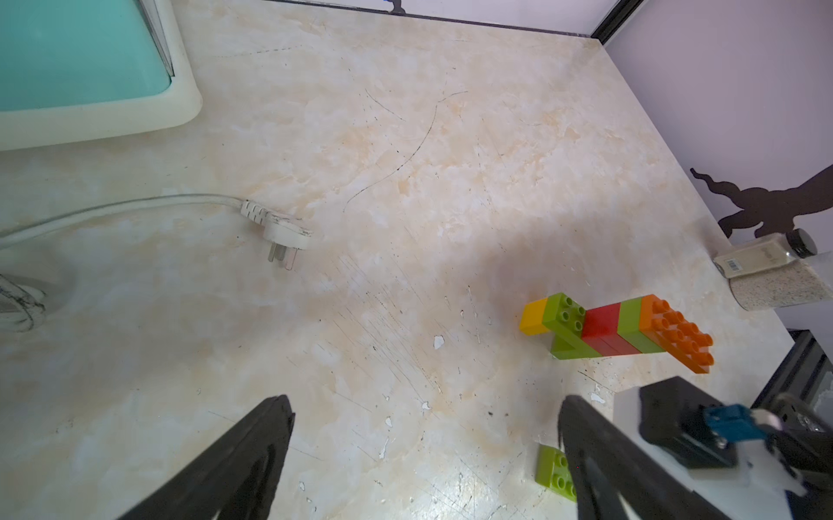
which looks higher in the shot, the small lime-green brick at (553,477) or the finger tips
the finger tips
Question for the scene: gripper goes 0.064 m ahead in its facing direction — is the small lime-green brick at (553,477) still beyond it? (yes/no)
yes
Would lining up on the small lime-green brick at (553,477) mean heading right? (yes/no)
yes
